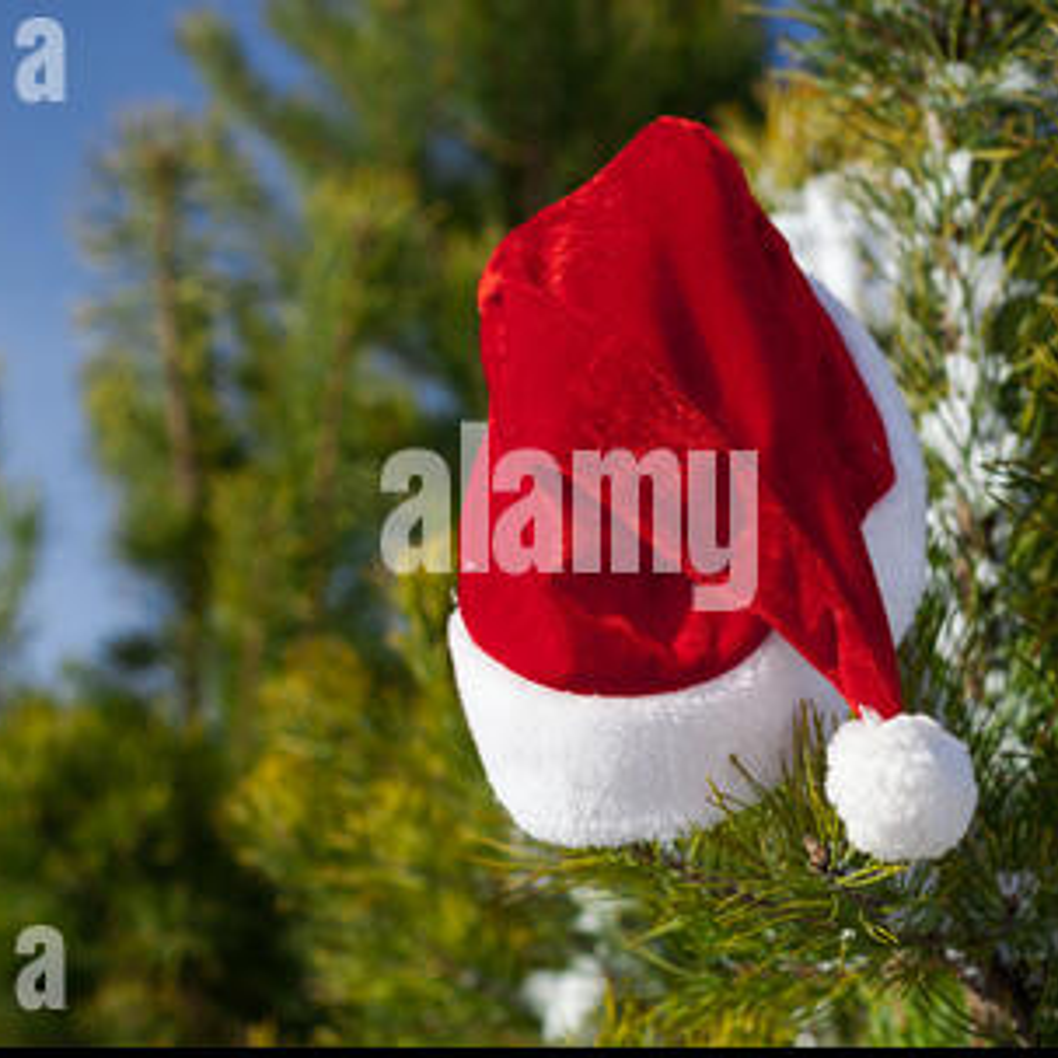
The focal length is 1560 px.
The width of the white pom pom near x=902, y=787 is 6.4 cm.
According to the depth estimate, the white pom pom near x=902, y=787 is 61.5 cm from the camera.
